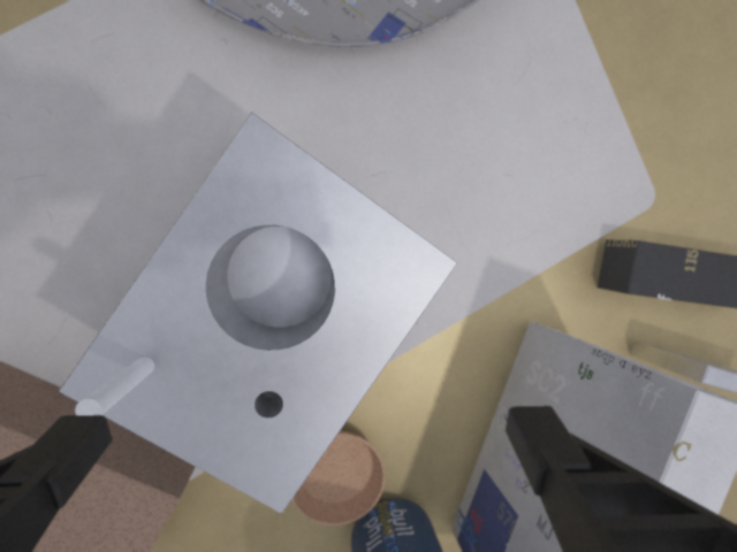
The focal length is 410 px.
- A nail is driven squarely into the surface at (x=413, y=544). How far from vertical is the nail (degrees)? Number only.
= 90
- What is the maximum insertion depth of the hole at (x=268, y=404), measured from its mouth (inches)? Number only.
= 0.8
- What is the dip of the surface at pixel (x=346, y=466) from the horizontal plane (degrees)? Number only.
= 0
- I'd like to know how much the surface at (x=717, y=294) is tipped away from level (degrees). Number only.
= 0
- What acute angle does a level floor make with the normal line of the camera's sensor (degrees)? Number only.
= 80
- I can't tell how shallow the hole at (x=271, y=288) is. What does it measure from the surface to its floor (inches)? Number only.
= 1.6
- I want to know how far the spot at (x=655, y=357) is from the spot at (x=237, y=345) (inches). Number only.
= 9.8
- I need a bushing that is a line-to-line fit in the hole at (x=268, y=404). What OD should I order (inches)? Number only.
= 0.5
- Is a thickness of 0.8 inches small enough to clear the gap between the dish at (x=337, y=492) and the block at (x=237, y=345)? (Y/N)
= N
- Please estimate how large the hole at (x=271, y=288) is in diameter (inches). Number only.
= 2.0
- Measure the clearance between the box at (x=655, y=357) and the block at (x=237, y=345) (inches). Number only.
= 6.4
